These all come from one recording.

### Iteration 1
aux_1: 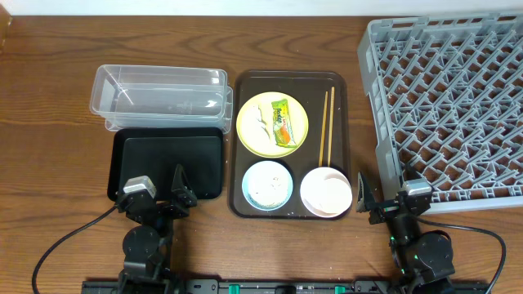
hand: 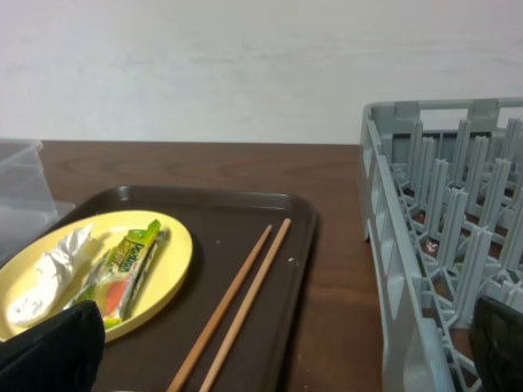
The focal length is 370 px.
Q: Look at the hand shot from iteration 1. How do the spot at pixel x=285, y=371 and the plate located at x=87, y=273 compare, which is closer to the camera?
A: the spot at pixel x=285, y=371
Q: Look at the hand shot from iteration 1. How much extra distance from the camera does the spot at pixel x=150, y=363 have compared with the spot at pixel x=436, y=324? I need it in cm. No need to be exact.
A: 10 centimetres

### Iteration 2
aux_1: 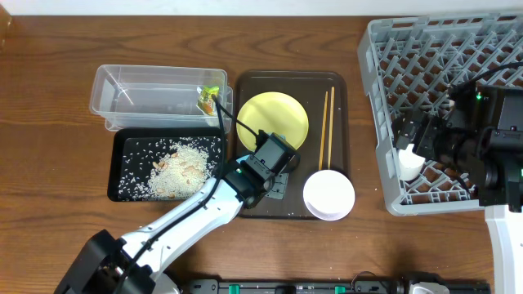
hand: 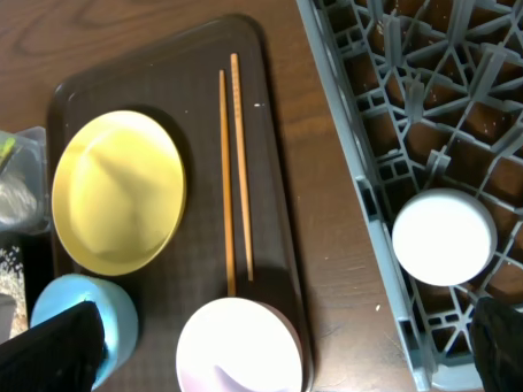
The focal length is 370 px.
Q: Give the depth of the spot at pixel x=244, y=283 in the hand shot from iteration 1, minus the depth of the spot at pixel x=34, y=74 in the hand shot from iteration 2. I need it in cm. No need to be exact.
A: -18 centimetres
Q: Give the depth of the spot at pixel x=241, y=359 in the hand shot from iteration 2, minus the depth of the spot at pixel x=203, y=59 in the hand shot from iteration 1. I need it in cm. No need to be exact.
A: -22 centimetres
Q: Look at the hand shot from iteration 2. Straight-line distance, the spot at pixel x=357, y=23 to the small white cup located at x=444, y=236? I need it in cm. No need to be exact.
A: 22 centimetres
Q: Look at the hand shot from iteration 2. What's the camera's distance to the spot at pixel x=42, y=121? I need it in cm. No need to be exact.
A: 51 centimetres
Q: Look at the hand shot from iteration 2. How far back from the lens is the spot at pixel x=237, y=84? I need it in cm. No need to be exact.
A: 40 centimetres
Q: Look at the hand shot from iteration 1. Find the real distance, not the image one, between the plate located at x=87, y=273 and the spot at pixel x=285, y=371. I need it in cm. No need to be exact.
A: 21 centimetres
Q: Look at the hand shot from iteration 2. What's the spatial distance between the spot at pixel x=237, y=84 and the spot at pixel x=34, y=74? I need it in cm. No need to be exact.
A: 32 centimetres
